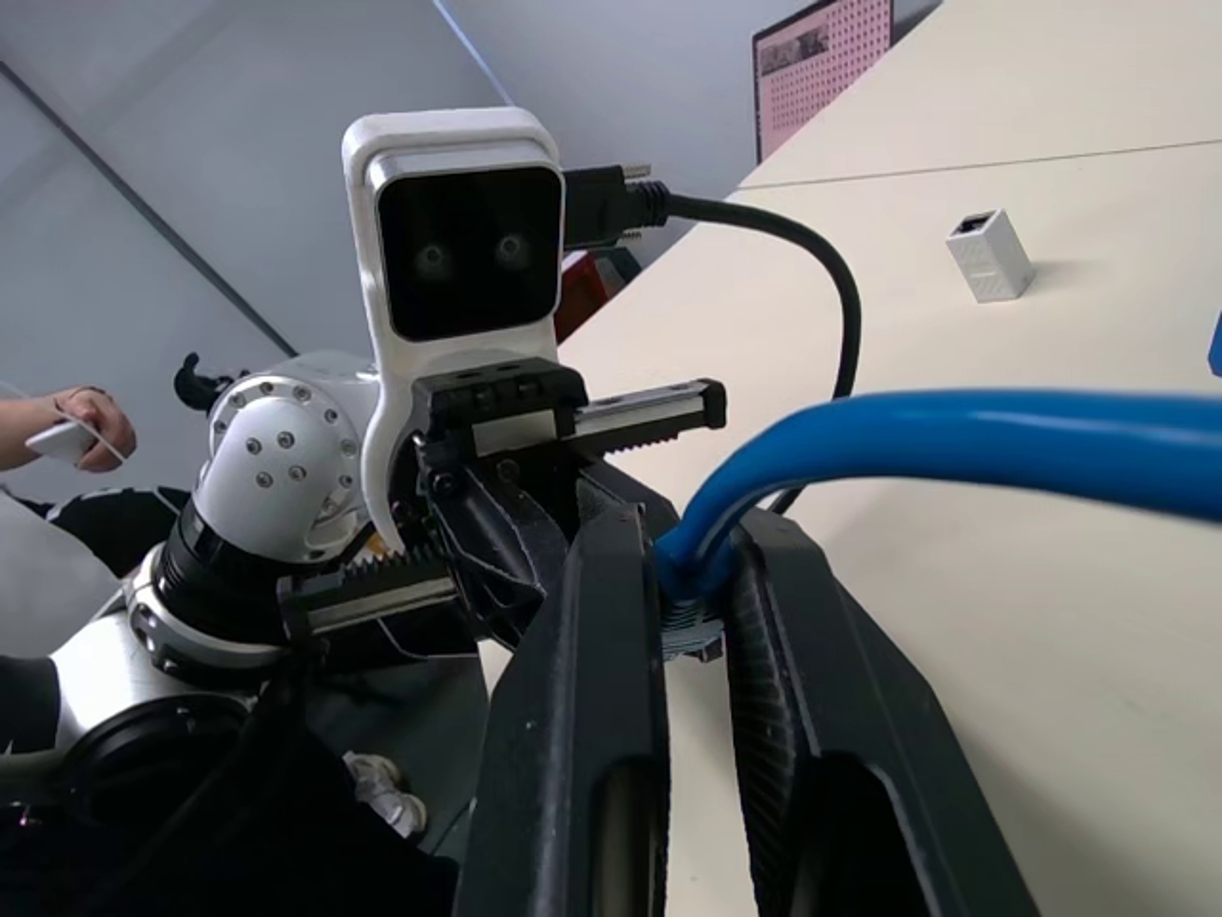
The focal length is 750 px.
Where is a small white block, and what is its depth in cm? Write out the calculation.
Position in the image: (990, 255)
Edges: (970, 217), (1011, 299)
Size in the image = sqrt((1011 - 970)^2 + (299 - 217)^2) = 92 px
Real size ≈ 3.8 cm
Depth = focal length * real size / size in the image = 750 * 3.8 / 92 = 31.0 cm
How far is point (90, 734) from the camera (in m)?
0.245
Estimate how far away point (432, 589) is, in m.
0.167
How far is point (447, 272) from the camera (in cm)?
15.7
